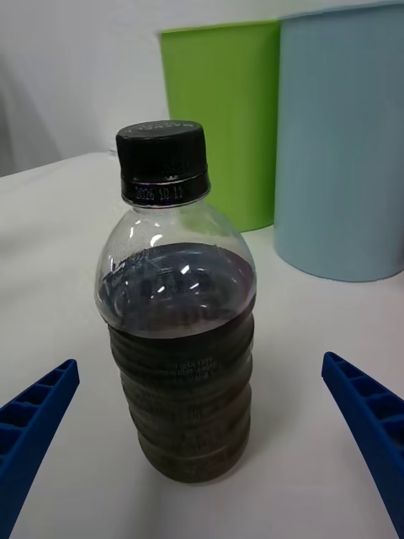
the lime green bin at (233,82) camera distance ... 32.6 cm
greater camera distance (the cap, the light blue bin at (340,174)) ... the light blue bin
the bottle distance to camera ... 11.5 cm
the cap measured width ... 2.8 cm
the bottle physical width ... 6.2 cm
